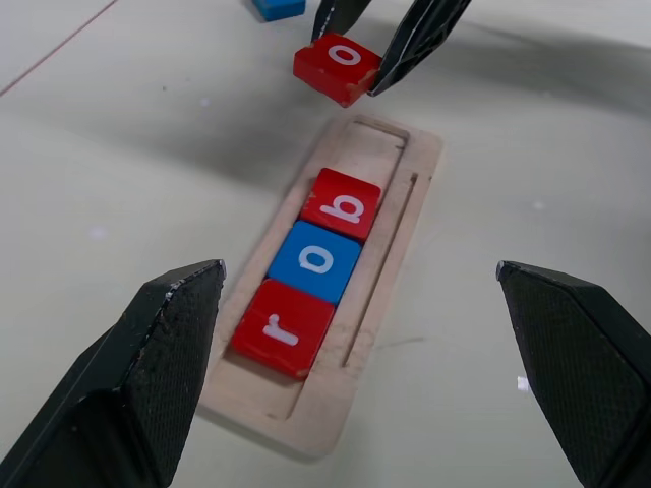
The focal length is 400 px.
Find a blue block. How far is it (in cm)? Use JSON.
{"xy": [315, 259], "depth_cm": 16.9}
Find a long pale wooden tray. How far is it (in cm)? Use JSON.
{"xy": [299, 414], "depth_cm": 14.0}
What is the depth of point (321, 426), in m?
0.140
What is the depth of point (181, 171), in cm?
18.9
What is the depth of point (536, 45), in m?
0.267
